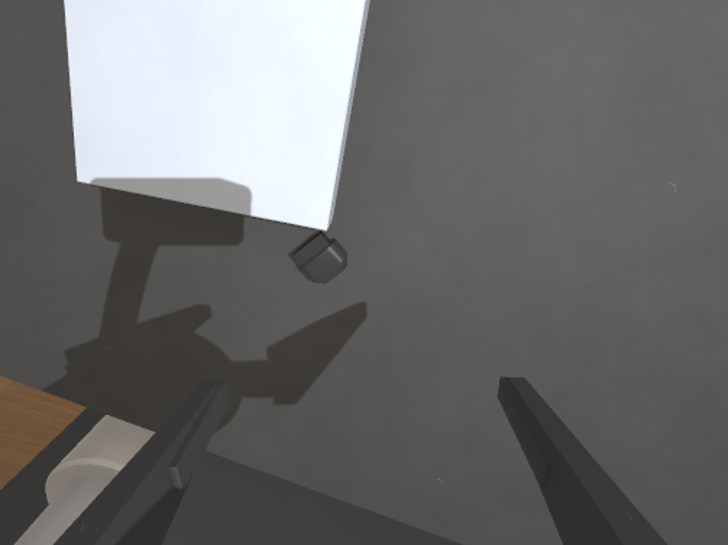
- If you measured straight from the box at pixel [217, 55] to the plug at pixel [322, 258] with a ruler, what would you get?
[A] 12cm
[B] 6cm
- [A] 12cm
- Who is nearer to the camera, the spot at pixel [612, 383] or the plug at pixel [322, 258]?
[A] the spot at pixel [612, 383]
[B] the plug at pixel [322, 258]
- [B] the plug at pixel [322, 258]
- If I drew a straight line from the spot at pixel [54, 363] to the spot at pixel [408, 36], how long would it be?
[A] 34cm
[B] 73cm
- [A] 34cm
- Of the spot at pixel [54, 363] and the box at pixel [217, 55], which one is farther from the camera?
[A] the spot at pixel [54, 363]
[B] the box at pixel [217, 55]
- [A] the spot at pixel [54, 363]
- Ranking the spot at pixel [397, 143] and the spot at pixel [135, 314] by distance from the camera, which comes out farther?
[A] the spot at pixel [397, 143]
[B] the spot at pixel [135, 314]
- [B] the spot at pixel [135, 314]
